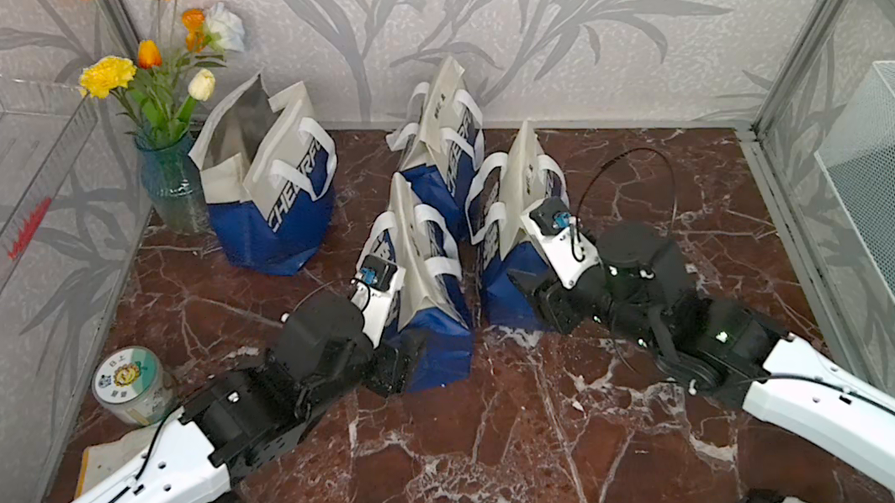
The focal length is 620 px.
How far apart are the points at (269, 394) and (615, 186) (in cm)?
76.8
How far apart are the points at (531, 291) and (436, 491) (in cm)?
35.0
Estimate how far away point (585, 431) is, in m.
0.862
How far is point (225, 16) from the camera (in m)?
1.008
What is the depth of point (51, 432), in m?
0.895
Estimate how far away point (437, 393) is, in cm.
89.2
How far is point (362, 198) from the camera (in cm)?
112.2
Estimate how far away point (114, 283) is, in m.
1.067
